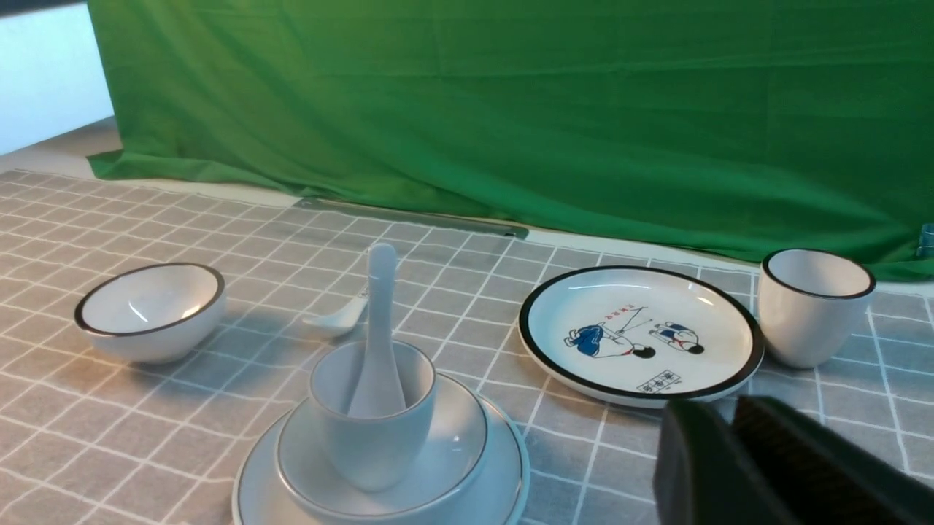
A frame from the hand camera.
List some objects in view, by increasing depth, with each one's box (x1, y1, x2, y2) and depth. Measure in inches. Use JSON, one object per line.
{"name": "white cup", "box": [309, 341, 436, 491], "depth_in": 14.6}
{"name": "white ceramic spoon", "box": [348, 243, 406, 418], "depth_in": 15.5}
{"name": "white saucer plate", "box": [231, 394, 530, 525], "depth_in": 15.7}
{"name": "white saucer plate", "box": [276, 373, 489, 525], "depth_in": 15.9}
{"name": "white cup", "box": [757, 249, 876, 368], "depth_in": 18.5}
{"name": "white plate with black rim", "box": [519, 266, 764, 408], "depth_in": 21.4}
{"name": "white bowl", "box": [74, 262, 226, 363], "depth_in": 22.4}
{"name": "white ceramic spoon", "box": [303, 286, 368, 338], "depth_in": 22.5}
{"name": "green cloth", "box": [89, 0, 934, 281], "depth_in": 24.3}

